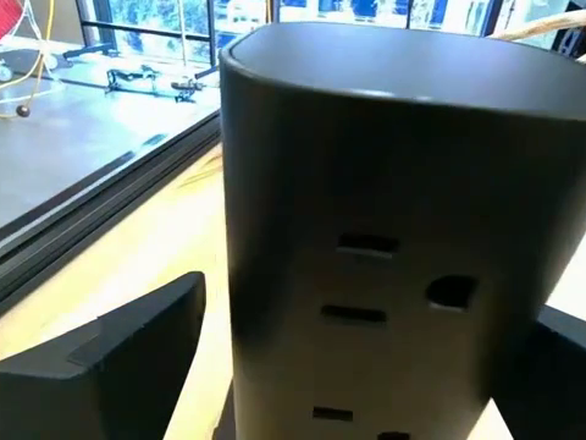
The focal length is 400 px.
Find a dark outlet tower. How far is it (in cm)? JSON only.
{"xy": [429, 147], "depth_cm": 5.2}
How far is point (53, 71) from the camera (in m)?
3.34
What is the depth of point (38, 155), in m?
2.14
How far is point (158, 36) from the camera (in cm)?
329.7
